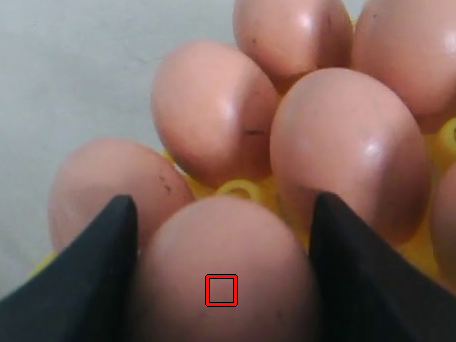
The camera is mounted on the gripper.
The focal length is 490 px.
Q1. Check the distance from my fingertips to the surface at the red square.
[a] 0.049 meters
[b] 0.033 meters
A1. b

